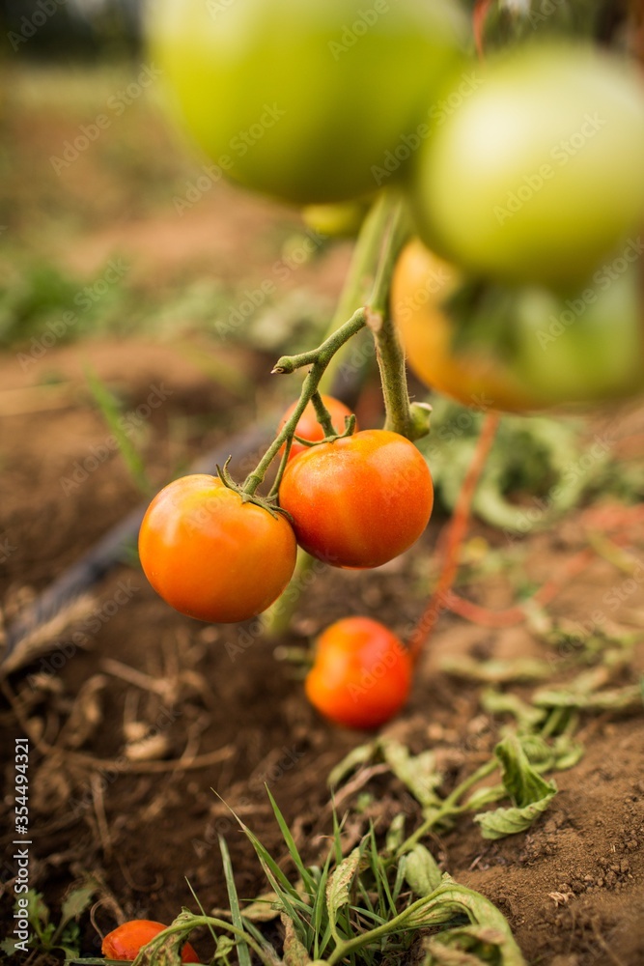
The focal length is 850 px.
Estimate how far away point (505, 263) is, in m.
0.216
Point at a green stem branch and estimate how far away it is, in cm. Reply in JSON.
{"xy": [304, 396], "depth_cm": 35.1}
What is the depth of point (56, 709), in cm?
57.8
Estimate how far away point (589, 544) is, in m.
0.730
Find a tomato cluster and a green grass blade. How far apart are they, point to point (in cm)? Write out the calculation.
Tomato cluster: pixel (261, 541), depth ≈ 33.4 cm
Green grass blade: pixel (119, 431), depth ≈ 57.4 cm
Offset in the image plane ≈ 12.7 cm
Depth offset = 57.4 - 33.4 = 24.0 cm
Distance = sqrt(offset in the image plane^2 + depth offset^2) = sqrt(12.7^2 + 24.0^2) = 27.2 cm
